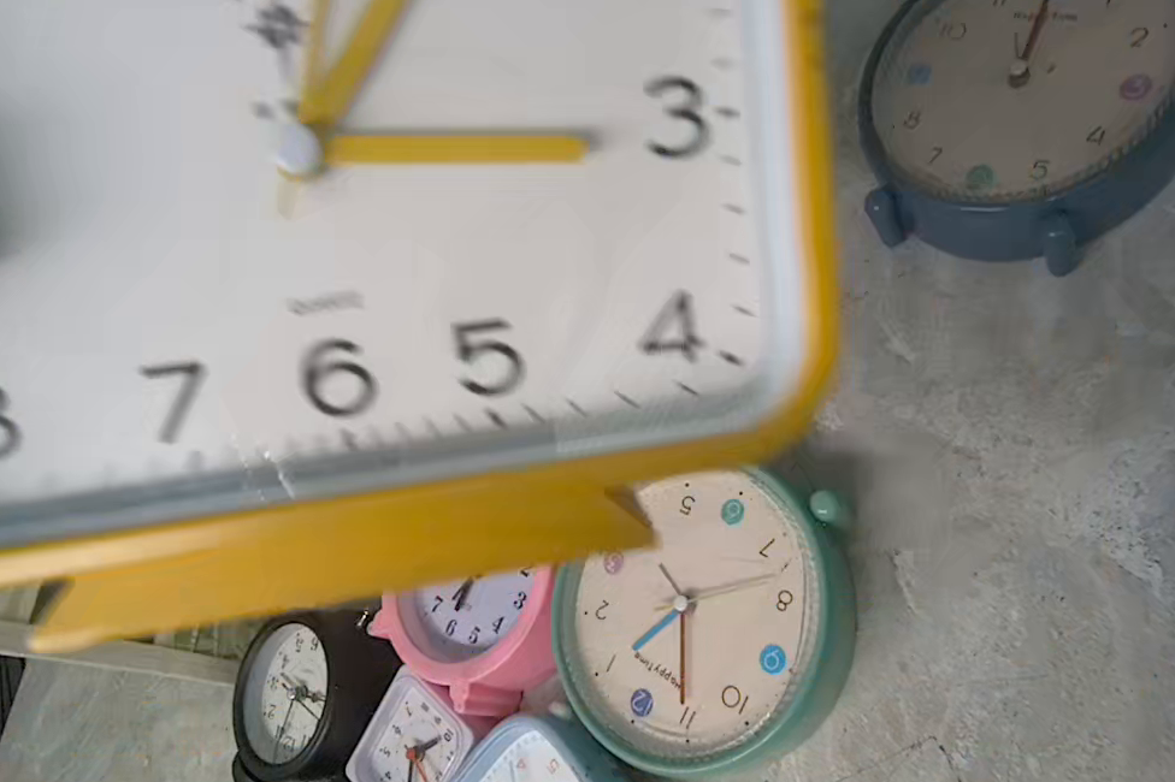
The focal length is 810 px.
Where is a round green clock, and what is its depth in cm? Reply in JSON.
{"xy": [706, 628], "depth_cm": 33.1}
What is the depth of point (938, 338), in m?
0.346
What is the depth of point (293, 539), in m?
0.147
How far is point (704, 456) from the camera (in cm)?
15.4
